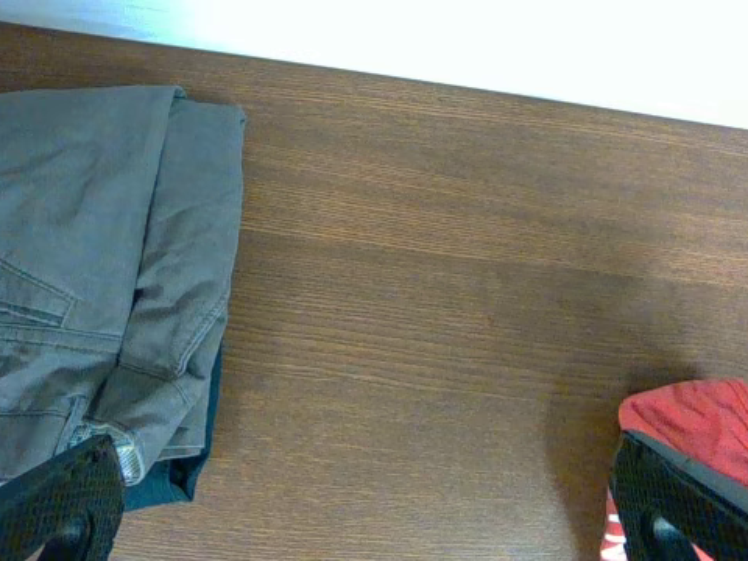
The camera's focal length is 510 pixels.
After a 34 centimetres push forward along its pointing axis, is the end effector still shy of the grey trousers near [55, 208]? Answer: no
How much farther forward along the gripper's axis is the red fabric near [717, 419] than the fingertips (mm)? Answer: 194 millimetres
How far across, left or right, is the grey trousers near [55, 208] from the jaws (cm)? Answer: left: 18.8 centimetres
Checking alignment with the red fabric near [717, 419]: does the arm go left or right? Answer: right
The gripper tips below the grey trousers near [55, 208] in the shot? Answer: yes
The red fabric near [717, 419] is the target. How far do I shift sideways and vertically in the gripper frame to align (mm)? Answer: right: 235 millimetres; down: 162 millimetres
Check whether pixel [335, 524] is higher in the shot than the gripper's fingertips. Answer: no
